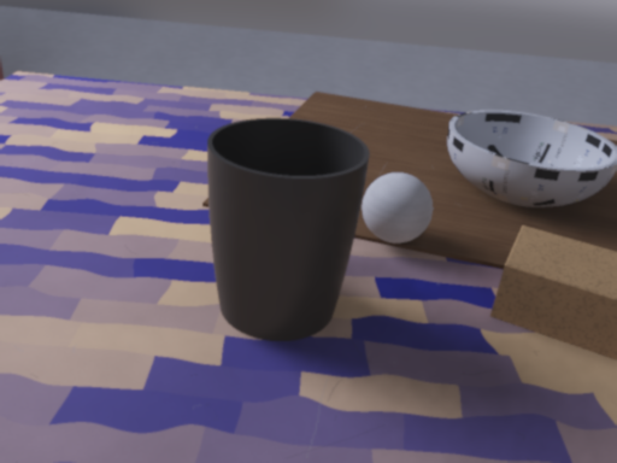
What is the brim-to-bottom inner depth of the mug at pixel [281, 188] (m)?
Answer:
0.08
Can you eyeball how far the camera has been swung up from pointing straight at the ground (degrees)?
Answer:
61
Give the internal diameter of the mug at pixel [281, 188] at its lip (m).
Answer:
0.07
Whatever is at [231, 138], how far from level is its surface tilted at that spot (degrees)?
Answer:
89
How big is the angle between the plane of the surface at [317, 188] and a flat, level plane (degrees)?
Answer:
89
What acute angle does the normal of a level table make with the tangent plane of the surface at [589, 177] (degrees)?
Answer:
4
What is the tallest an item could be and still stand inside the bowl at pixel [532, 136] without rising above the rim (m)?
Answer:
0.04
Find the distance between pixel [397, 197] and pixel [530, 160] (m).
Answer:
0.20
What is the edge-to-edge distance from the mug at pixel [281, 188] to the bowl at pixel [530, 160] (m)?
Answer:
0.13
